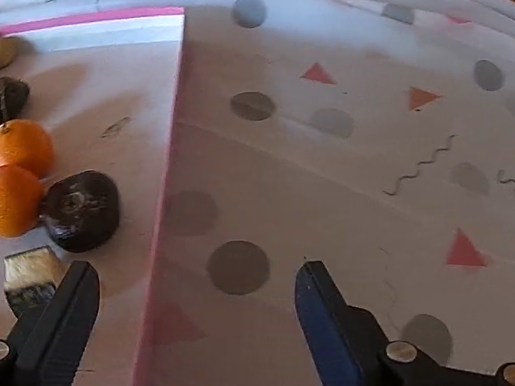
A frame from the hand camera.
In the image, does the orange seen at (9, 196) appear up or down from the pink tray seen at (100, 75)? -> down
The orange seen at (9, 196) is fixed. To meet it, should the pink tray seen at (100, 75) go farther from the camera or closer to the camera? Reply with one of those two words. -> closer
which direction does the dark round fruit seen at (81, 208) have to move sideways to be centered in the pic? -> right
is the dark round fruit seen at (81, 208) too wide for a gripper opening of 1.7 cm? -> Yes.
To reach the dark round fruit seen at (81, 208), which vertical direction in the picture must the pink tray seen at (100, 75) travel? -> down
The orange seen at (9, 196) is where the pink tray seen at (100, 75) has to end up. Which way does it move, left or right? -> left
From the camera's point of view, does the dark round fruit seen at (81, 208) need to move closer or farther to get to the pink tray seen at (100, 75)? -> farther
